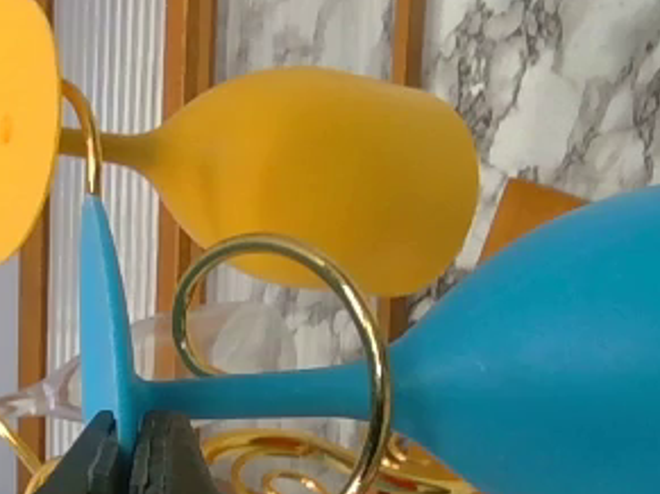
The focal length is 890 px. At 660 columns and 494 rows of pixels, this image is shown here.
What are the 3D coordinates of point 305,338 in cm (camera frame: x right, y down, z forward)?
(-1.8, 6.1, 59.6)

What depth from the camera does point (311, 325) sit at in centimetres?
59.1

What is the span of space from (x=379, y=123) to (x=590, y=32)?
221 millimetres

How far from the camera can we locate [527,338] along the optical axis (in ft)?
0.527

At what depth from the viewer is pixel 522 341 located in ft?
0.527

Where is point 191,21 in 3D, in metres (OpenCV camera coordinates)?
(-0.068, -0.110, 0.439)

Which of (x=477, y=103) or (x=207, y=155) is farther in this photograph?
(x=477, y=103)

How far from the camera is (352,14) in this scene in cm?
57.0

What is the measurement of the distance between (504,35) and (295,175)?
10.48 inches

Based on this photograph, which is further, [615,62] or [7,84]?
[615,62]

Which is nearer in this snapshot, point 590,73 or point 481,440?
point 481,440

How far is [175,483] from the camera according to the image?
10.4 cm

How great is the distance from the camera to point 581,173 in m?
0.485

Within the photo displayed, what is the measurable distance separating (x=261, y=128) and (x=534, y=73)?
25.8cm

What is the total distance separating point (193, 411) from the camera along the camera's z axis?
0.486ft

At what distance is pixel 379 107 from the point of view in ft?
1.016

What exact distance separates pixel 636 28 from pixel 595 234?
329 mm
